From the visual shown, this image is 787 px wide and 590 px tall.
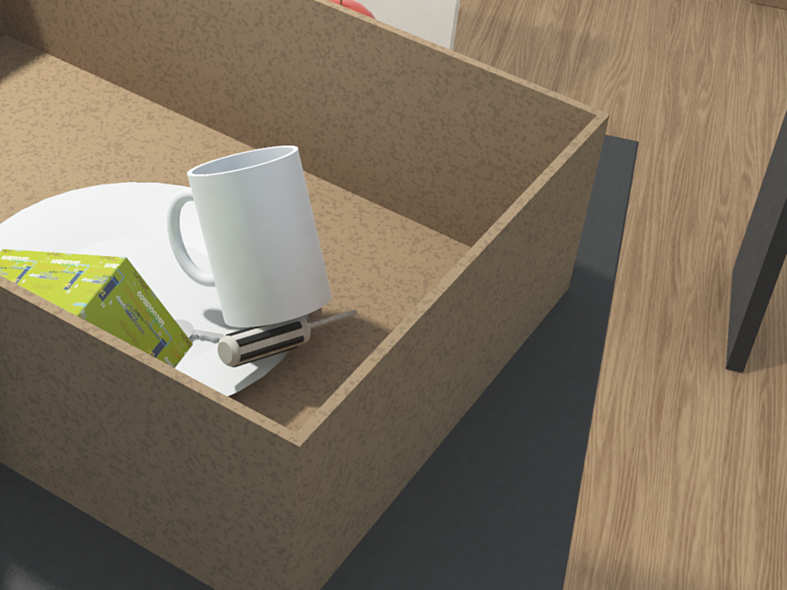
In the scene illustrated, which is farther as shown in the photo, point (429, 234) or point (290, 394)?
point (429, 234)

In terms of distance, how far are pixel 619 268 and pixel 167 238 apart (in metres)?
1.585

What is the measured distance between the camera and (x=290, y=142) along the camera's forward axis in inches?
47.46

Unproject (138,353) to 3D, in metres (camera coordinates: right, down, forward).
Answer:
(-0.144, 0.033, 0.798)

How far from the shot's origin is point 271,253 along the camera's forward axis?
980mm

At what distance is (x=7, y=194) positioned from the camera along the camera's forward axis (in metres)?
1.154

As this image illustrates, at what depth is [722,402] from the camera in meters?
2.358

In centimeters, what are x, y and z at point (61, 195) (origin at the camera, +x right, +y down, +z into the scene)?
(-26.7, -8.0, 113.4)

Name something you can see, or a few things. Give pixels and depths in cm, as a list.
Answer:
- screwdriver (269,339): 99.4 cm

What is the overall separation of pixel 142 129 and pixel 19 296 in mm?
440

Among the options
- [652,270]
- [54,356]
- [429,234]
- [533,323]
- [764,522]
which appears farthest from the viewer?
[652,270]

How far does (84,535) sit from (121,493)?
0.161 feet

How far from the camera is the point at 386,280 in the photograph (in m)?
1.120

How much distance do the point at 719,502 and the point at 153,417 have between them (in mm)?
1539

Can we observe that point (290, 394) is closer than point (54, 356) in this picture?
No

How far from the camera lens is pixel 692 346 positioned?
2.453 meters

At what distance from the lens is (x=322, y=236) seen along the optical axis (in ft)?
3.779

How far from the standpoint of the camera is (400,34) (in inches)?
42.51
